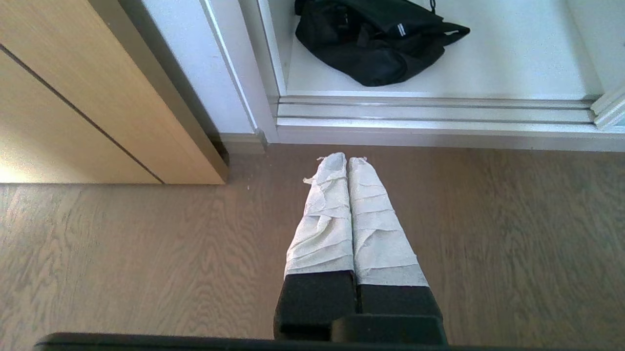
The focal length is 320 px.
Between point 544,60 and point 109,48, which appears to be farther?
point 544,60

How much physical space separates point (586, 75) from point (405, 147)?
0.477 metres

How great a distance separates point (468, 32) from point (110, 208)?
1.027 meters

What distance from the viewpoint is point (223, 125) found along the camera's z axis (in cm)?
73.6

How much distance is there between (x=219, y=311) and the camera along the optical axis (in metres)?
0.680

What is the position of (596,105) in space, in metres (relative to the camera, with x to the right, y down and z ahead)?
(0.650, -0.177, 0.716)

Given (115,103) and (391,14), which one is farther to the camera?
(391,14)

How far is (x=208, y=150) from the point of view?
0.660 metres

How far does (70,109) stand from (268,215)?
0.430 m

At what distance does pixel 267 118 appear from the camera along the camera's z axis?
2.423 ft

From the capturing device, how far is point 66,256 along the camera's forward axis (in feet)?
2.477

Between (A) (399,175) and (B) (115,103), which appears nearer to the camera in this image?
(B) (115,103)

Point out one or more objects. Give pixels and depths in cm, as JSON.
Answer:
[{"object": "wood floor", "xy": [122, 253], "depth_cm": 74.7}, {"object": "bag", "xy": [375, 44], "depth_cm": 72.3}, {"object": "track", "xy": [429, 109], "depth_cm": 76.5}]

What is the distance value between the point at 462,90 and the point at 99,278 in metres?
0.980

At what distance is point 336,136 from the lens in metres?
0.801

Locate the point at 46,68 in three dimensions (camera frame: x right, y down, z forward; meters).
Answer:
(-0.354, -0.152, 0.412)

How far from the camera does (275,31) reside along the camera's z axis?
2.175 feet

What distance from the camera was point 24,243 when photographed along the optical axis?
2.540ft
